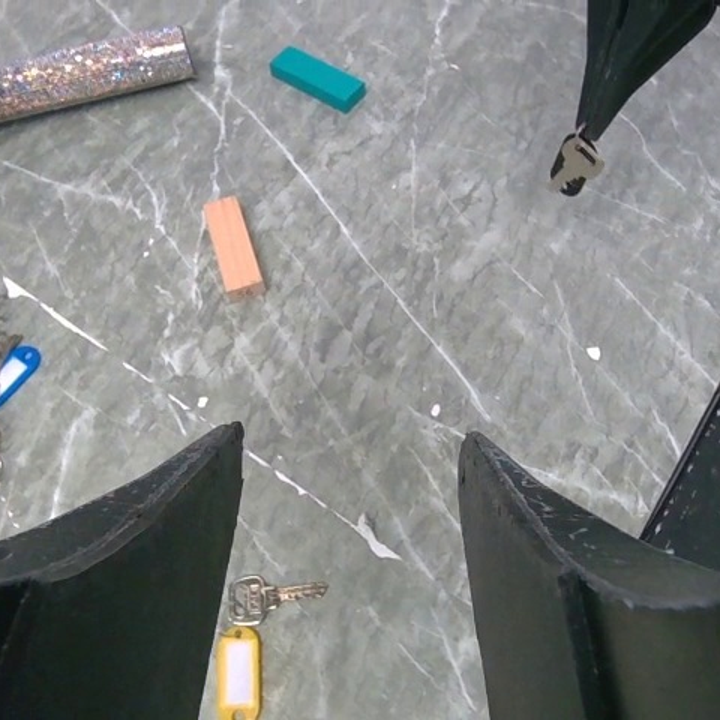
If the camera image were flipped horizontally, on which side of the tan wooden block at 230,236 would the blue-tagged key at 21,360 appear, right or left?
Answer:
Right
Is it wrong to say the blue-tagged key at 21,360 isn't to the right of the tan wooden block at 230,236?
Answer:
No
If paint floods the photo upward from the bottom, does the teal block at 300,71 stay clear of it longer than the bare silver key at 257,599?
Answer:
Yes
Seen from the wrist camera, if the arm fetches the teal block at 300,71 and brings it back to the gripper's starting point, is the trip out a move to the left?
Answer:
Yes
